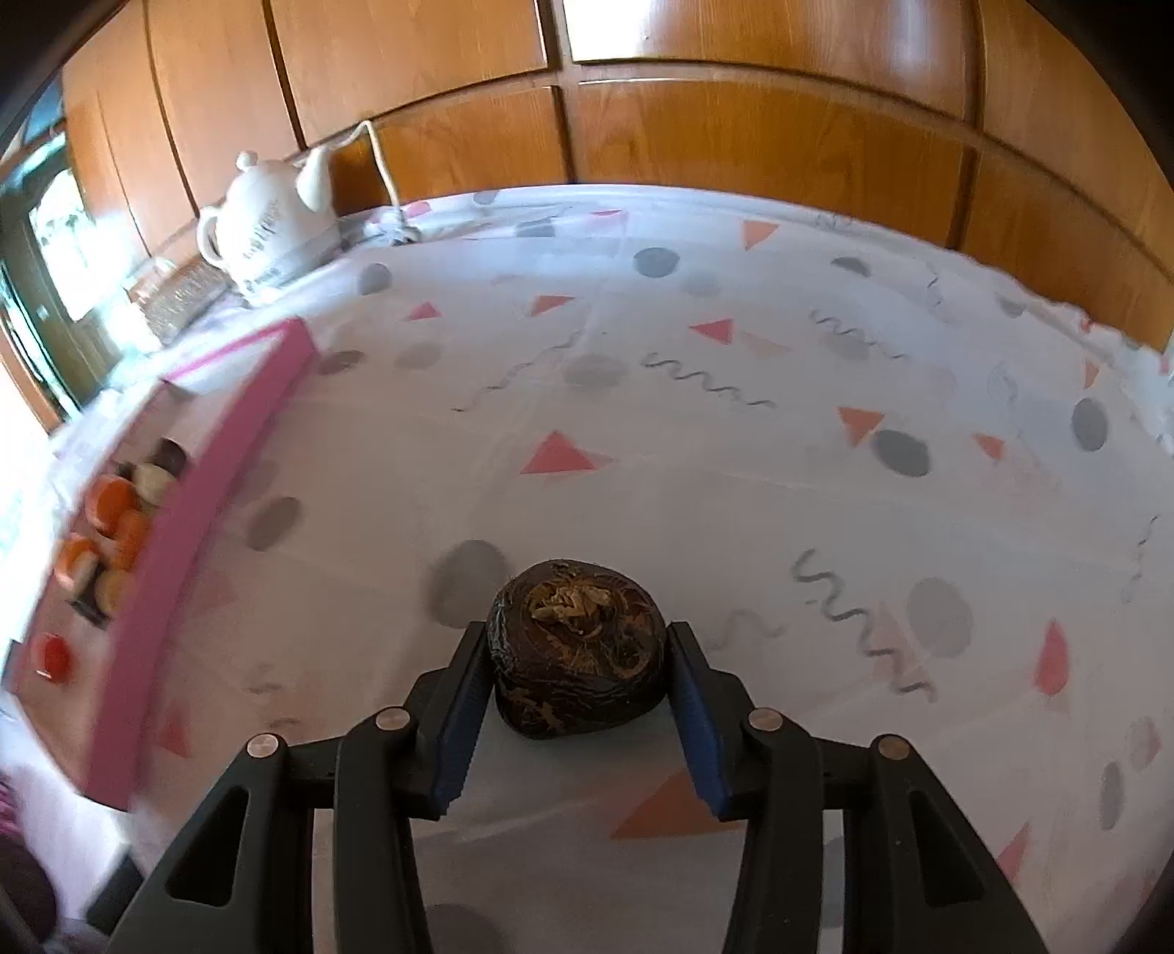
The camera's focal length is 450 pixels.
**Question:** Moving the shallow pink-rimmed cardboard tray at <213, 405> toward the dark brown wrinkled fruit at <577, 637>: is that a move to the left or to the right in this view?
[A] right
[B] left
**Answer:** [A]

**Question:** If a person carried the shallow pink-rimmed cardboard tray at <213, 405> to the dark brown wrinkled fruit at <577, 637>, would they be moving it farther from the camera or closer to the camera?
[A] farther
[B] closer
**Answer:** [B]

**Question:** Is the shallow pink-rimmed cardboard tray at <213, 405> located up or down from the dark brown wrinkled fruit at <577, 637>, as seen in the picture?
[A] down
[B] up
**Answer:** [B]

